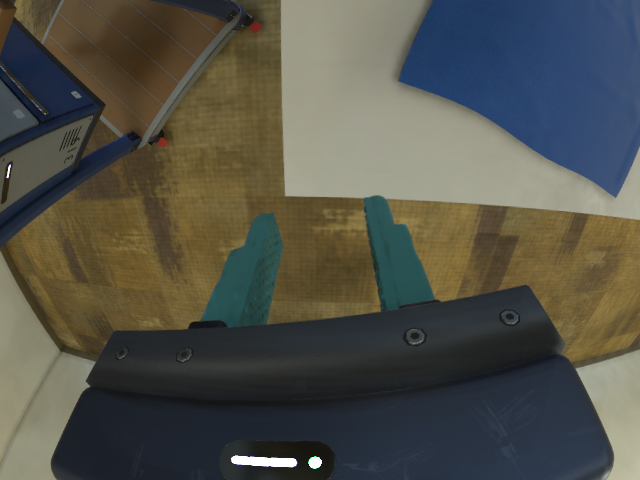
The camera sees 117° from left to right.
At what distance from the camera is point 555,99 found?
0.733 ft

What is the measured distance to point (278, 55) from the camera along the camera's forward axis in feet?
2.798

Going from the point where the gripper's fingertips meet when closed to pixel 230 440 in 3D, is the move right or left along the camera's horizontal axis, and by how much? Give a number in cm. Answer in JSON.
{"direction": "left", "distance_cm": 1.6}

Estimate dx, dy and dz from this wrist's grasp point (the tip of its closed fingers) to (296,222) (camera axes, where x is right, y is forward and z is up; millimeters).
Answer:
(-89, 1021, 57)

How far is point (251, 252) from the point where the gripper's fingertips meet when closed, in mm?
45

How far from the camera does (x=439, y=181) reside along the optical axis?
11.16 inches

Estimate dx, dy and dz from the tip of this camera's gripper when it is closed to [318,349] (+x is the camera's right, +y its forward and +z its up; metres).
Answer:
(-0.001, -0.093, -0.030)

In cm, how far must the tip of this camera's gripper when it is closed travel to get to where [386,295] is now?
7.2

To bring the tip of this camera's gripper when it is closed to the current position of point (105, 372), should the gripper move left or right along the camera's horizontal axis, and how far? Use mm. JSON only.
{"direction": "left", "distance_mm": 55}

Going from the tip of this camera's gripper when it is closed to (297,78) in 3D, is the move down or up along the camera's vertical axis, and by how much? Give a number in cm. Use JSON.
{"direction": "up", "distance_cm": 12.7}

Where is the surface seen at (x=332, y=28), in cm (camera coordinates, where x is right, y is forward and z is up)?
(1.0, 21.4, 17.1)

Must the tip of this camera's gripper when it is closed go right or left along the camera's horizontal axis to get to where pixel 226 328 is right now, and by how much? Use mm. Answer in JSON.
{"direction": "left", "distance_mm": 23}

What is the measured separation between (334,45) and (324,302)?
49.14 inches

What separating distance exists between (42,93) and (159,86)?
0.438 meters

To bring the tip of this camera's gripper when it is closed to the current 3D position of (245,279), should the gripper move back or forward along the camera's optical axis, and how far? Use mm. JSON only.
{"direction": "back", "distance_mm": 45}

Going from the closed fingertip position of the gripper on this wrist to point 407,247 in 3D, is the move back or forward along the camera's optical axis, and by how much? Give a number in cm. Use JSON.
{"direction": "back", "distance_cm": 4.8}

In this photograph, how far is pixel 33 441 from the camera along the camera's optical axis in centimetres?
111.3

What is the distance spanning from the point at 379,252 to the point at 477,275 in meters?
1.378

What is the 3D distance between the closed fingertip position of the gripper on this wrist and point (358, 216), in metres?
1.012

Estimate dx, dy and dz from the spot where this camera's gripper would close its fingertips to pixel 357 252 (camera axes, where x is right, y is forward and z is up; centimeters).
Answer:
(14.8, 108.6, -5.8)
